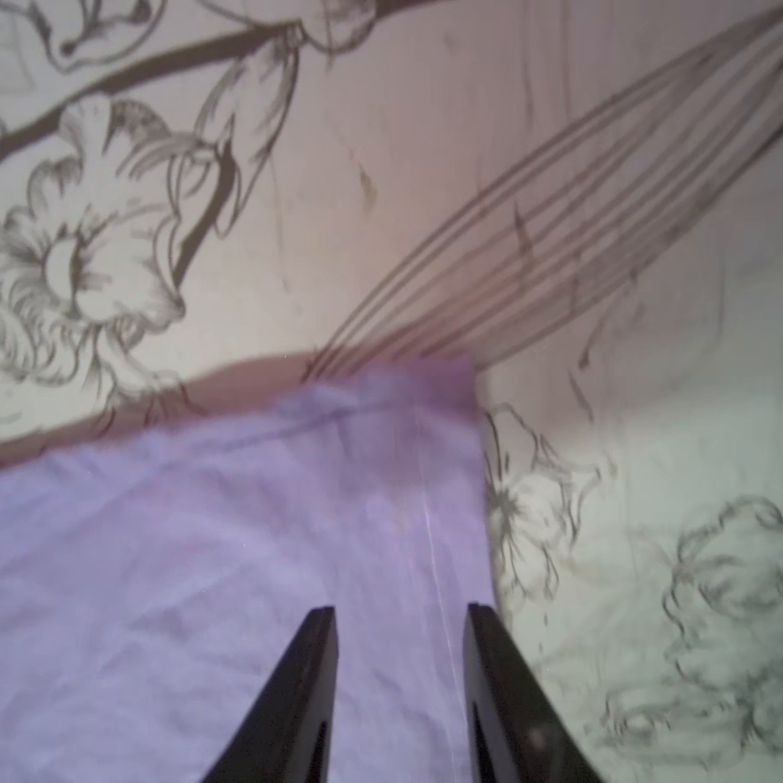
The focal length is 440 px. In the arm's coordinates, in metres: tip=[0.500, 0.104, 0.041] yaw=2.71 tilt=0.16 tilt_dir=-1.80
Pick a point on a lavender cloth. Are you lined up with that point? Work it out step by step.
Lavender cloth: pixel (46, 624)
Spot straight below the gripper: (406, 549)
Error right in the image ≈ -0.110 m
Error up in the image ≈ -0.029 m
Image right, in the arm's axes = (cos(yaw), sin(yaw)) = (cos(2.71), sin(2.71)) = (-0.908, 0.418)
Image up, in the arm's axes = (-sin(yaw), cos(yaw)) = (-0.418, -0.908)
Move = error right × image right + error up × image up = -0.110 × (-0.908, 0.418) + (-0.029) × (-0.418, -0.908) = (0.112, -0.020) m
New position = tip + move = (0.500, 0.104) + (0.112, -0.020) = (0.612, 0.084) m
Distance to move = √(0.112² + (-0.020)²) = 0.114 m
Lined up (within 0.02 m)? 0.114 ≥ 0.02, so no
